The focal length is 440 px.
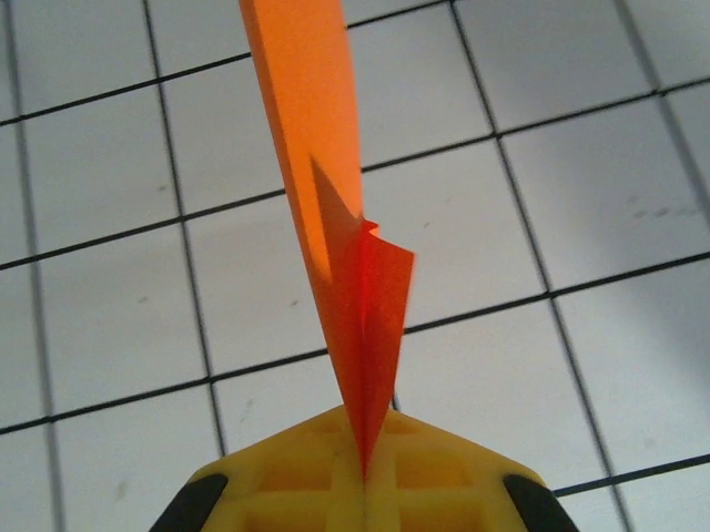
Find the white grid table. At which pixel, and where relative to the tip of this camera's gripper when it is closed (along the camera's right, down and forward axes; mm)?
(576, 144), offset (131, -108, 165)

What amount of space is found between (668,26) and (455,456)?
0.320 m

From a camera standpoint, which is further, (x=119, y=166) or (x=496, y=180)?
(x=119, y=166)

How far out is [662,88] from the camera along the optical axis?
0.261 m

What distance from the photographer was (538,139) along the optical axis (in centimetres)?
26.1

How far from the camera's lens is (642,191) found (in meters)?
0.251

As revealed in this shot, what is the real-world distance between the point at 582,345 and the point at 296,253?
0.554 feet

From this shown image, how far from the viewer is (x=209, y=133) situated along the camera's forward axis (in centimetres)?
28.1

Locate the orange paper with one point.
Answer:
(316, 167)

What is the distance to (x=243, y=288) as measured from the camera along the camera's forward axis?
0.261 metres

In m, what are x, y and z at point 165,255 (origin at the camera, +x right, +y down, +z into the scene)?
(-0.115, -0.008, 0.269)

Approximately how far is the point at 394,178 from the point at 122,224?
0.566 feet

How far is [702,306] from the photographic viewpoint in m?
0.237

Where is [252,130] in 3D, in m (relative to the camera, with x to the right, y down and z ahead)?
(-0.064, -0.088, 0.279)

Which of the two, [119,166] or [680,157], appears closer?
[680,157]

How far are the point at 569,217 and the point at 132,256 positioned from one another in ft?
0.864

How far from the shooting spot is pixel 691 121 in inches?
10.06

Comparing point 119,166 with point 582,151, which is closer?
point 582,151

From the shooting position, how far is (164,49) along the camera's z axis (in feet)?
0.969
